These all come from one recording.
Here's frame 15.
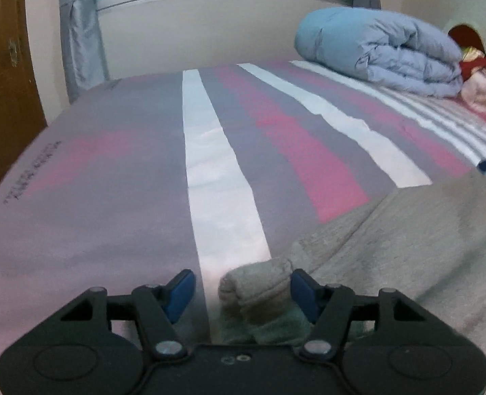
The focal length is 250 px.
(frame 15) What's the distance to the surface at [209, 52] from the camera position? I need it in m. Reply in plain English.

From where the picture was taken, the surface at [209, 52] is about 1.23m away.

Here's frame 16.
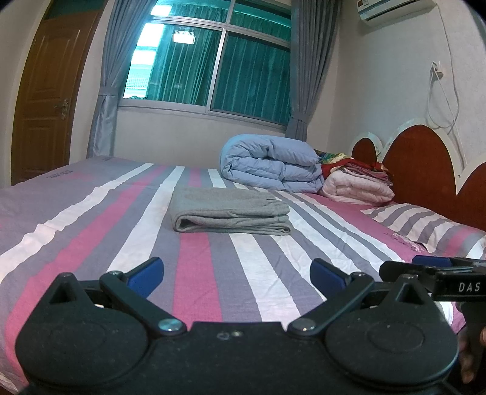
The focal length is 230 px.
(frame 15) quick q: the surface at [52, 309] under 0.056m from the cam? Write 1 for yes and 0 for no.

0

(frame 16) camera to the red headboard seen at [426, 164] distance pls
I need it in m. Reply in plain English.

From where the picture was taken, the red headboard seen at [426, 164] is about 0.97m away.

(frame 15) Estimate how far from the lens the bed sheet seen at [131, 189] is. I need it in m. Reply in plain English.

The picture puts the bed sheet seen at [131, 189] at a depth of 0.24m.

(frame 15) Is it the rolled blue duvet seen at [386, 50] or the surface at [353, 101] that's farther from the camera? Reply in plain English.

Comparing the rolled blue duvet seen at [386, 50] with the surface at [353, 101], the object at greater depth is the rolled blue duvet seen at [386, 50].

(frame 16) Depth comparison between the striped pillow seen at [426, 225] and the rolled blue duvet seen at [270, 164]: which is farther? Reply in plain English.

Checking the striped pillow seen at [426, 225] against the rolled blue duvet seen at [270, 164], the farther from the camera turns out to be the rolled blue duvet.

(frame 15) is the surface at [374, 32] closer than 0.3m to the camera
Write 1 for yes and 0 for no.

0

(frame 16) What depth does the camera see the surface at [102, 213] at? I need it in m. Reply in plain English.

Along the camera's viewing axis, the surface at [102, 213] is 0.47m out.

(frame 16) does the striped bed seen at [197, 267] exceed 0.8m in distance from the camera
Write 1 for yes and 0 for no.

0

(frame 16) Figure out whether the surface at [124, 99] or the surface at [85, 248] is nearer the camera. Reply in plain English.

Between the surface at [85, 248] and the surface at [124, 99], the one more in the foreground is the surface at [85, 248].

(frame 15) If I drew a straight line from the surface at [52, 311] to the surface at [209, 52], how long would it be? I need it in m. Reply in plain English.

Straight-line distance, the surface at [52, 311] to the surface at [209, 52]: 1.42m.

